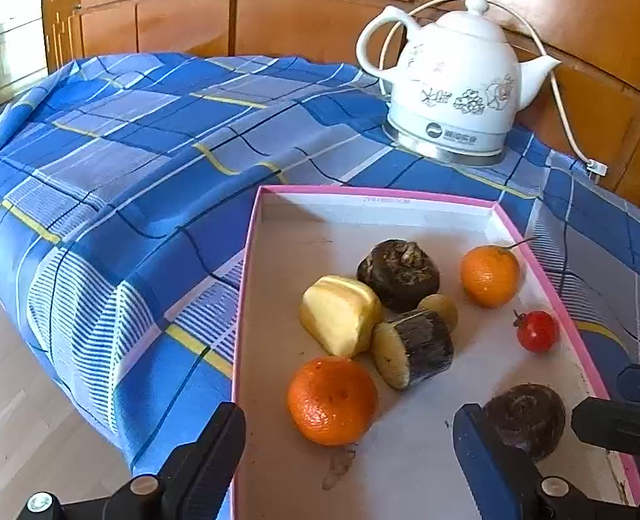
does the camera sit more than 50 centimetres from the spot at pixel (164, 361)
no

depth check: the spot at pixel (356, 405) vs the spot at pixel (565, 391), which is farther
the spot at pixel (565, 391)

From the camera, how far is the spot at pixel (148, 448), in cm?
16.9 centimetres

